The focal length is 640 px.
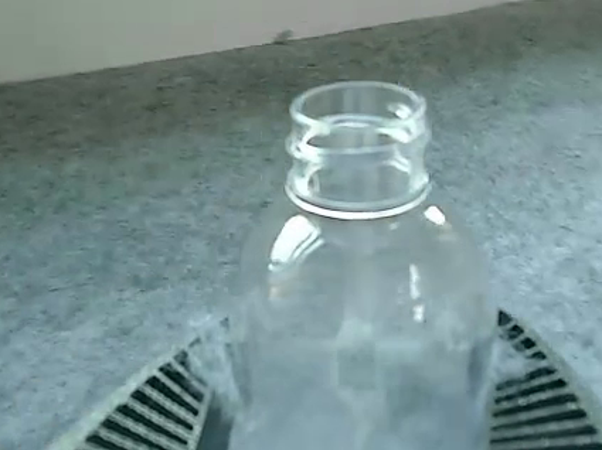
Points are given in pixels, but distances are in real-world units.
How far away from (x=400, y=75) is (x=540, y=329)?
0.758ft

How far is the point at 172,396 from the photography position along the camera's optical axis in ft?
0.343

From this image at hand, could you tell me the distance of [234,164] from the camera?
0.360m

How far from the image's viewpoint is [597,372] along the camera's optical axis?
0.841 feet

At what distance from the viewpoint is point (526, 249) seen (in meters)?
0.312

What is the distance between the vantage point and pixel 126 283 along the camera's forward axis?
285 millimetres

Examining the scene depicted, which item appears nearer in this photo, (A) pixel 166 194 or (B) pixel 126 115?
(A) pixel 166 194

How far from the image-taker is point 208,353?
0.109 m

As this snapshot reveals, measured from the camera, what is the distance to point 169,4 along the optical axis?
17.23 inches

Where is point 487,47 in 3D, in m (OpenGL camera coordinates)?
(0.141, 0.134, -0.489)

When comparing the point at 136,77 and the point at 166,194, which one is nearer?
the point at 166,194

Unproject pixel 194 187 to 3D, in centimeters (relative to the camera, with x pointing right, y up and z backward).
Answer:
(-5.7, 2.0, -34.2)

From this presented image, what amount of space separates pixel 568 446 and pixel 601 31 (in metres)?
0.512

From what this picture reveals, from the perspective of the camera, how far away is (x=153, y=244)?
306 mm

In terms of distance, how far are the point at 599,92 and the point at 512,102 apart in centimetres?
6.6

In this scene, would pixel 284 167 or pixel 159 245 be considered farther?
pixel 284 167

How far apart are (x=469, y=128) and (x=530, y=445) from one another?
1.083 ft
